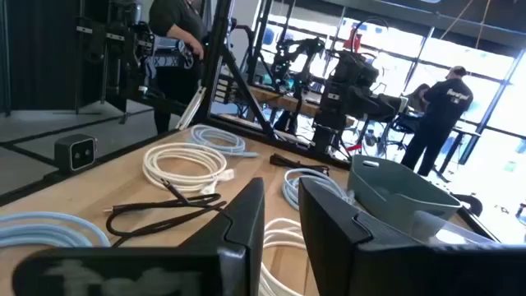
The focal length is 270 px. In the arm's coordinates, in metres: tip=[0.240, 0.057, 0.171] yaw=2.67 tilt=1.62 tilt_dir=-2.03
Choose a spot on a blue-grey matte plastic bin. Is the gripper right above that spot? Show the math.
Blue-grey matte plastic bin: at (391, 202)
Going straight down, the gripper lands: below the picture
Gap right in the picture ≈ 0.260 m
Gap up in the picture ≈ 0.333 m
Picture right, in the arm's axes = (cos(yaw), sin(yaw)) = (cos(2.67), sin(2.67)) = (-0.891, 0.454)
Picture up, in the arm's axes = (-sin(yaw), cos(yaw)) = (-0.454, -0.891)
Move = gap right × picture right + gap up × picture up = 0.260 × (-0.891, 0.454) + 0.333 × (-0.454, -0.891) = (-0.383, -0.179) m
Target = tip + move = (0.240, 0.057) + (-0.383, -0.179) = (-0.143, -0.122) m
Length of the move = √((-0.383)² + (-0.179)²) = 0.423 m
Lined up (within 0.02 m)? 0.423 ≥ 0.02, so no
